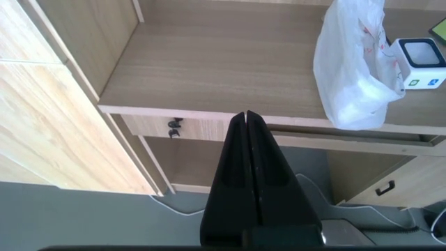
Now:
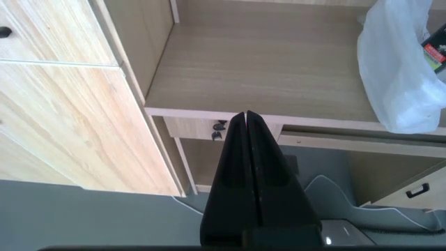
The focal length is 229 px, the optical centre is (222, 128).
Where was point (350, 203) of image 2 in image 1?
[327, 201]
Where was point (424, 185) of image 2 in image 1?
[390, 182]
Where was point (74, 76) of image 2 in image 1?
[22, 73]
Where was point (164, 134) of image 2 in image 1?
[127, 132]
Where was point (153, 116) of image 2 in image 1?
[111, 114]
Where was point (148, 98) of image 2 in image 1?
[102, 96]
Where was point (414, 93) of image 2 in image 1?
[352, 89]
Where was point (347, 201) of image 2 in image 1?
[324, 200]
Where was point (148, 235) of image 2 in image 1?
[125, 234]
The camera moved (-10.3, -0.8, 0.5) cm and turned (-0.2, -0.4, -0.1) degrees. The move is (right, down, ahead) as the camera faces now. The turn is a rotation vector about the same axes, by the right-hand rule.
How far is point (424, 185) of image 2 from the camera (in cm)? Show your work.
Same point in image 1: (390, 182)
Lens distortion: small
Corrected for the turn = (390, 182) rotated by (0.2, 0.4, 0.1) degrees = (392, 182)
Disparity in x = 392 - 424 = -32 px
Pixels from centre = 392 - 222 = 170 px
Depth = (focal length · move right - pixels from centre · move ahead) / disparity = (229 · (-10.3) - 170 · 0.5) / (-32) = (-2358.7 - 85) / (-32) = -2443.7 / (-32) = 76.4 cm
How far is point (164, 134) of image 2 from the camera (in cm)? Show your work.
Same point in image 1: (127, 132)
Lens distortion: small
Corrected for the turn = (127, 132) rotated by (0.2, 0.4, 0.1) degrees = (129, 131)
Disparity in x = 129 - 164 = -35 px
Pixels from centre = 129 - 222 = -93 px
Depth = (focal length · move right - pixels from centre · move ahead) / disparity = (229 · (-10.3) - (-93) · 0.5) / (-35) = (-2358.7 - (-46.5)) / (-35) = -2312.2 / (-35) = 66.1 cm
